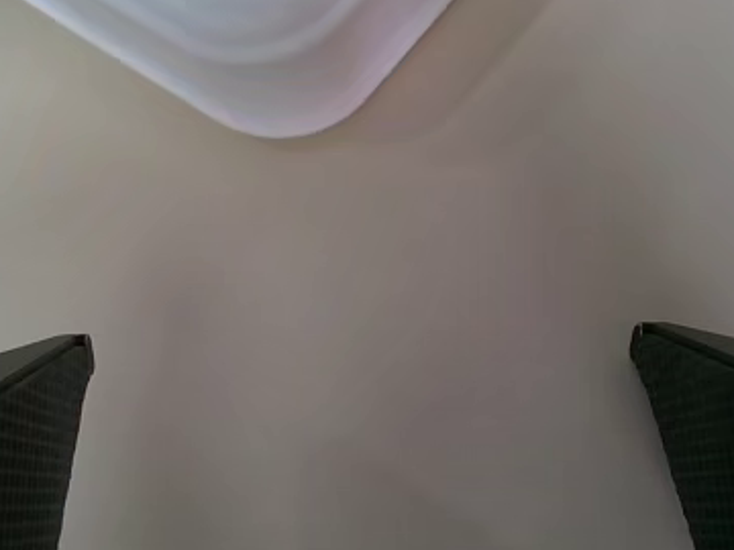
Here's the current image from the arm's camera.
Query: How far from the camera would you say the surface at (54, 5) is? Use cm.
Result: 13.8 centimetres
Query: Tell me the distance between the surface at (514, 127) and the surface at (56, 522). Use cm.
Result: 8.6 centimetres
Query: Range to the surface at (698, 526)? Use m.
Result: 0.089 metres
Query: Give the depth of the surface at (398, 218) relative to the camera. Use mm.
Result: 123 millimetres
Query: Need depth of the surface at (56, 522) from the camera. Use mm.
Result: 86 millimetres
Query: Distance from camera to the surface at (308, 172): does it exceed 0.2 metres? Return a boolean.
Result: False
